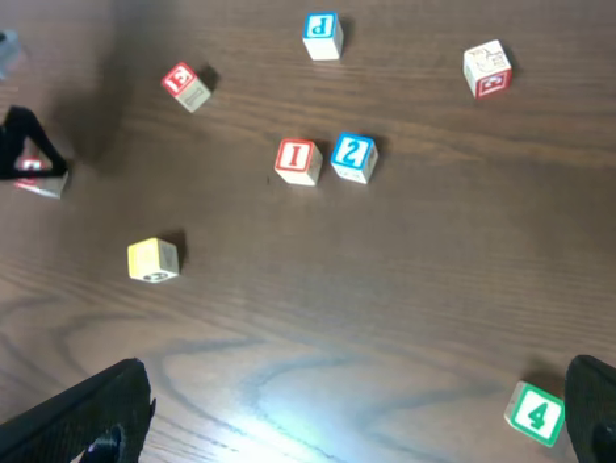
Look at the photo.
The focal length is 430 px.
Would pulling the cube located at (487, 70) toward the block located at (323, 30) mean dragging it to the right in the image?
no

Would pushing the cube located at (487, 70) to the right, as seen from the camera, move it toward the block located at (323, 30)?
no

